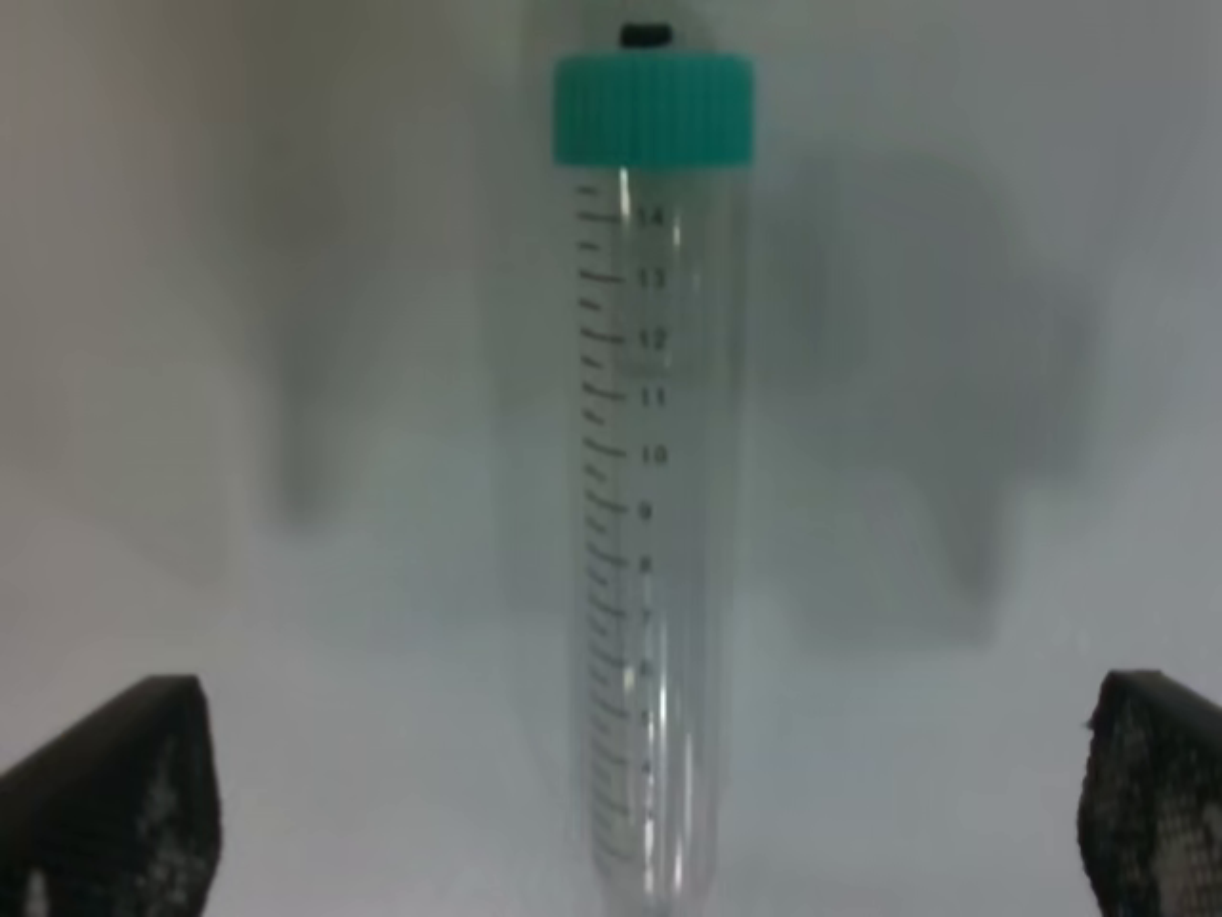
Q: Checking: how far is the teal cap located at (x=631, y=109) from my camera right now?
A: Maybe 132 mm.
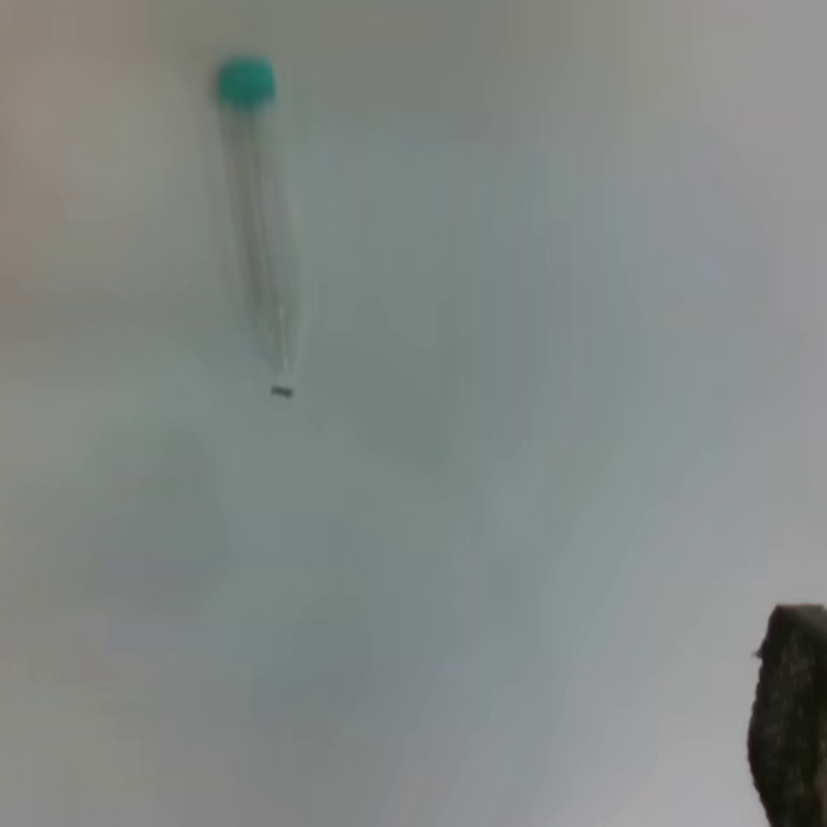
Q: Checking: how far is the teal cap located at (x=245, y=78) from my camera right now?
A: Maybe 418 mm.
